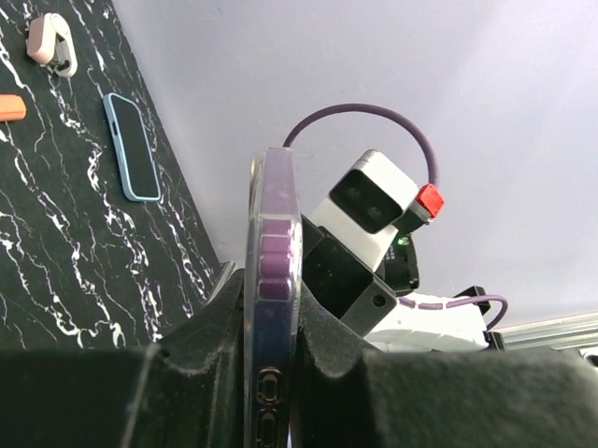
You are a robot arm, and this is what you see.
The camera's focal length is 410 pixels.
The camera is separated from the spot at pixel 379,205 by 10in.
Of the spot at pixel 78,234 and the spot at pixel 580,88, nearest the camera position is the spot at pixel 78,234.
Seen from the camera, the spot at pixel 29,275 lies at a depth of 14in.
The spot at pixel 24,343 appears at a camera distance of 13in.
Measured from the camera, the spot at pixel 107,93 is 21in away.
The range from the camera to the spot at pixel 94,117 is 20in.
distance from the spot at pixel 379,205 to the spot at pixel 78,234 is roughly 13in
